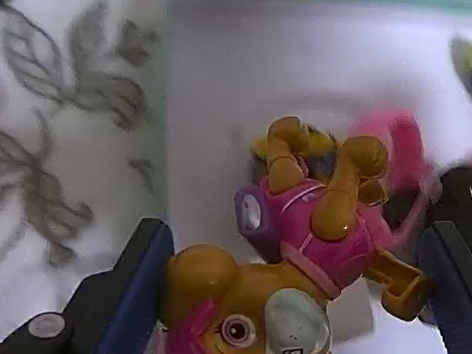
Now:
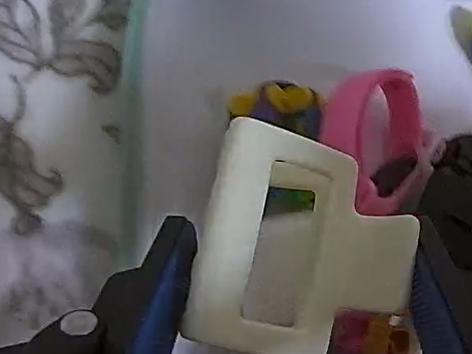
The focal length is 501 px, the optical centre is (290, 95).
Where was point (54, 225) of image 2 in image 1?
[86, 256]
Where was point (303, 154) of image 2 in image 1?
moved
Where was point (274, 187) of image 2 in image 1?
moved
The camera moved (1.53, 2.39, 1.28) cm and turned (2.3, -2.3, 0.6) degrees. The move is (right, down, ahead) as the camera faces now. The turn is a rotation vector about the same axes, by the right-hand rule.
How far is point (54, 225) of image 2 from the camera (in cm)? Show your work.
Match in image 1: (86, 256)
Lens distortion: too large to triangulate
Estimated depth ≈ 17.0 cm
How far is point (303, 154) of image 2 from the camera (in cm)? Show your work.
Match in image 1: it moved, so can't triangulate
Estimated depth ≈ 11.2 cm
